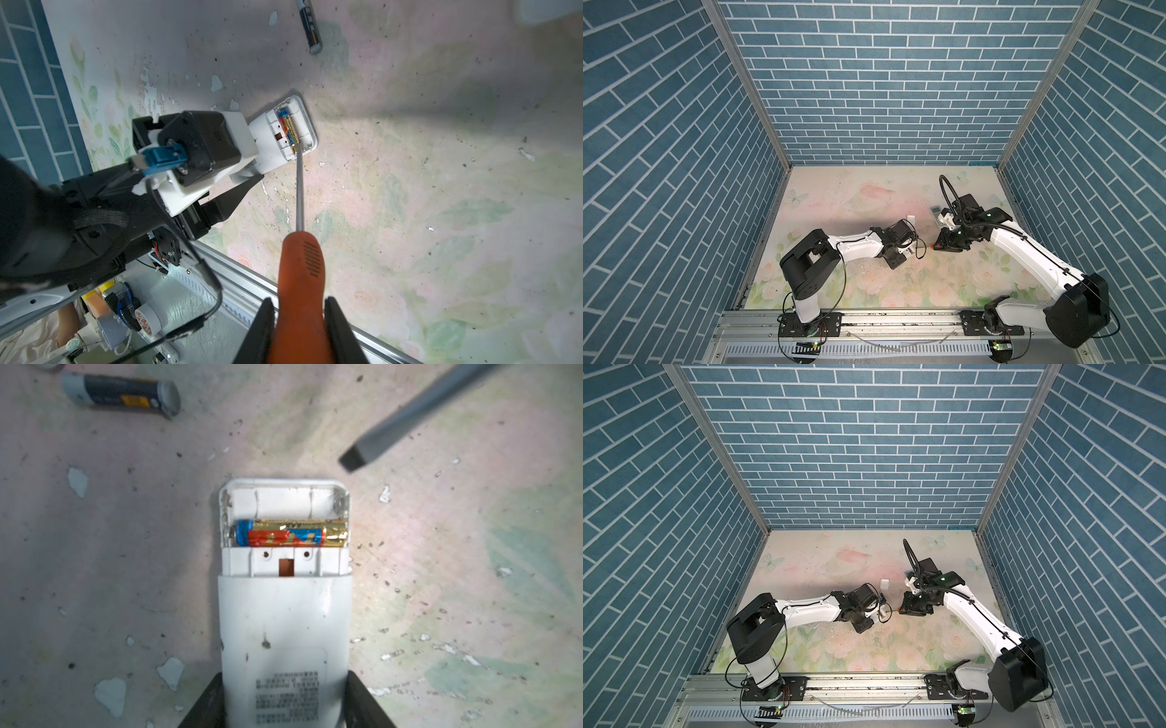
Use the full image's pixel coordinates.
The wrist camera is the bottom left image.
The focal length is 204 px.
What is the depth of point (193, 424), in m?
0.09
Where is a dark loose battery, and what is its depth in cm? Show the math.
Location: (120, 394)
Edges: (63, 391), (180, 400)
Size in pixels = √((180 − 63)² + (400 − 391)²) = 117 px
True size ≈ 4.6 cm
Distance = focal length × true size / size in pixels = 204 × 4.6 / 117 = 8.0 cm
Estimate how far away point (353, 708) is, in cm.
7.8
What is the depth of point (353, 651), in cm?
9.9
